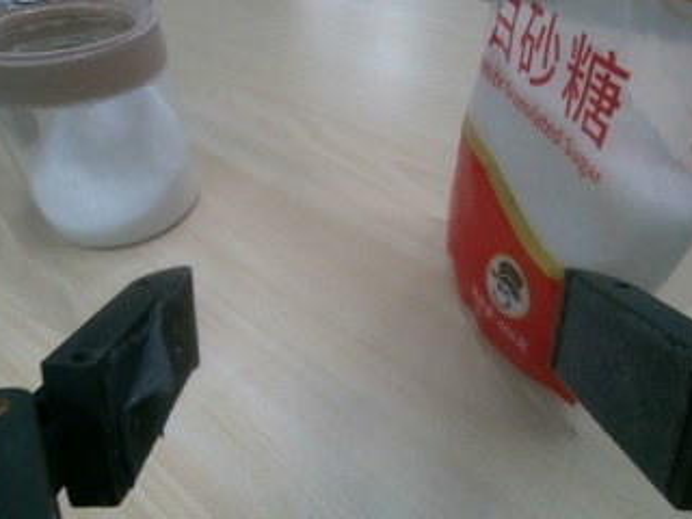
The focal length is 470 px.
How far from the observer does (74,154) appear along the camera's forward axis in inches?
7.58

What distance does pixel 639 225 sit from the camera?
0.119 m

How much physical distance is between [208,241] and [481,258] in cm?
13.2

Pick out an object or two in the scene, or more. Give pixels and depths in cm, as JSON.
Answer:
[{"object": "bag", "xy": [597, 152], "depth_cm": 12.2}, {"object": "jar", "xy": [89, 120], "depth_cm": 18.4}]

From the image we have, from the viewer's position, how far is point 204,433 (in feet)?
0.541

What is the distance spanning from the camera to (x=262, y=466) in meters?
0.157

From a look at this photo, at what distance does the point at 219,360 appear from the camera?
0.186 meters

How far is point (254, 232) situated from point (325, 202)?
1.70 inches

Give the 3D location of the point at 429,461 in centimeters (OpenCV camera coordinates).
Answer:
(2.8, 6.8, 15.8)

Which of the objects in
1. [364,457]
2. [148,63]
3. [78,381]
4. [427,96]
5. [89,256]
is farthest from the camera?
[427,96]

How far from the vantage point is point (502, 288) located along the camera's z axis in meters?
0.171

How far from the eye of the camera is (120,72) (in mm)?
179

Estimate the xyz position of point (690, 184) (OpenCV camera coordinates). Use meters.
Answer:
(0.078, -0.017, 0.109)

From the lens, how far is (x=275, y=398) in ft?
0.572

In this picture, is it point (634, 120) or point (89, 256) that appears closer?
point (634, 120)

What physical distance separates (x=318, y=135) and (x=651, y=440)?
10.42 inches

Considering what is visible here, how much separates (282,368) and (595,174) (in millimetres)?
126

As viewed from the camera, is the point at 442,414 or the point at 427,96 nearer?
the point at 442,414
